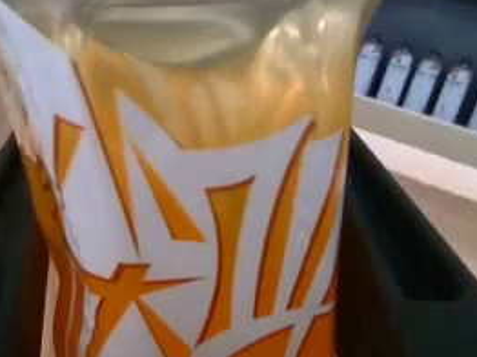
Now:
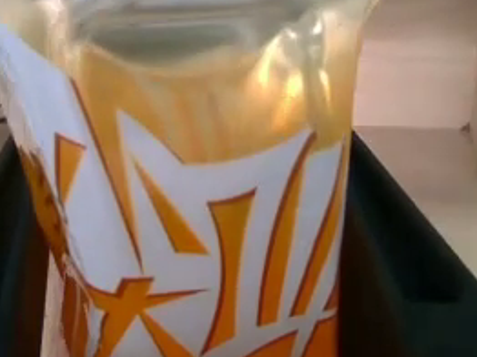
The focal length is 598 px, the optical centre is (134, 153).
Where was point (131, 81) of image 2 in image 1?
moved
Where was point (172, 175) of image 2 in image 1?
moved
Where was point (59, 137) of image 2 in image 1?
moved
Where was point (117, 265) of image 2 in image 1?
moved
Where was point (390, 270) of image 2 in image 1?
on the gripper
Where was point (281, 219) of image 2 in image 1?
moved
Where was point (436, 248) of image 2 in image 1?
on the gripper
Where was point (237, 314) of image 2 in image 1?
moved
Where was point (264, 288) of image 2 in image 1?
moved
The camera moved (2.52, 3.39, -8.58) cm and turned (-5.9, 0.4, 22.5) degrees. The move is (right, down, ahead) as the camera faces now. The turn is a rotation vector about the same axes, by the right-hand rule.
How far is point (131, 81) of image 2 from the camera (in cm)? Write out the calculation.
Match in image 1: it moved, so can't triangulate
Estimated depth ≈ 7.6 cm
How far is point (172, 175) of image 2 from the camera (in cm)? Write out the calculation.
Match in image 1: it moved, so can't triangulate
Estimated depth ≈ 7.9 cm
